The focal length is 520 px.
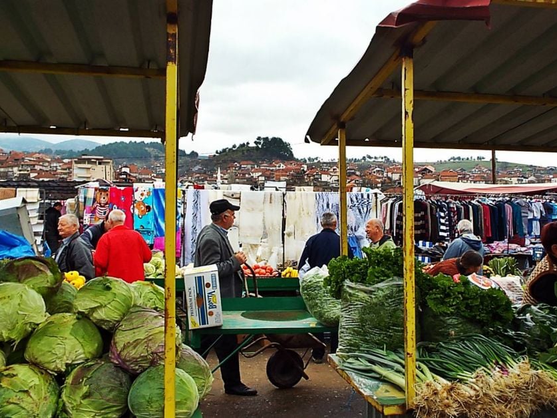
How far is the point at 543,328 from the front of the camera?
353 cm

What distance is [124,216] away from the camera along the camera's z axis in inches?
282

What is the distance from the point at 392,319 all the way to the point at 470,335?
53 cm

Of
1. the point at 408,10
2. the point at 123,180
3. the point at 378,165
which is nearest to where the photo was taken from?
the point at 408,10

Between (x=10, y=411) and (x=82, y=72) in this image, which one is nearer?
(x=10, y=411)

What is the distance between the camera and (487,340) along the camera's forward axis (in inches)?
131

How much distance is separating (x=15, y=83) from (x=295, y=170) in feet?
79.7

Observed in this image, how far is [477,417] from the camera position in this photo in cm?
260

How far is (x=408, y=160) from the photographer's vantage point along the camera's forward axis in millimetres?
2815

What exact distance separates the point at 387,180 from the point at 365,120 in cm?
2221

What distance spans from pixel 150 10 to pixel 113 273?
4.39 meters

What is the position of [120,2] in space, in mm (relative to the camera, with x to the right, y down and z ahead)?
(-842, -1107, 2809)

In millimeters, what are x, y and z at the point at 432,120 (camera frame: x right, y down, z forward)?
(1478, -849, 4869)

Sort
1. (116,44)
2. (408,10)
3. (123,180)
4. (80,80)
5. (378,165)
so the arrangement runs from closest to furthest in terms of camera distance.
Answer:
(408,10), (116,44), (80,80), (123,180), (378,165)

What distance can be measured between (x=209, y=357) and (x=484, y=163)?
4672 cm

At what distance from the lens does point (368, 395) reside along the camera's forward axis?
9.64 ft

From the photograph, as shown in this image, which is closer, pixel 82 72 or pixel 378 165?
pixel 82 72

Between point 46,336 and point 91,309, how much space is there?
27 cm

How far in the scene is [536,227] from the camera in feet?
43.4

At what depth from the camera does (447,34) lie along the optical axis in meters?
3.07

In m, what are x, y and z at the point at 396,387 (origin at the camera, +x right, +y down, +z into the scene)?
(0.70, 1.05, 3.00)

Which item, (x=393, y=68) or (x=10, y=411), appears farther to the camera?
(x=393, y=68)

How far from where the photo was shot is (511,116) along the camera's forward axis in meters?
4.70
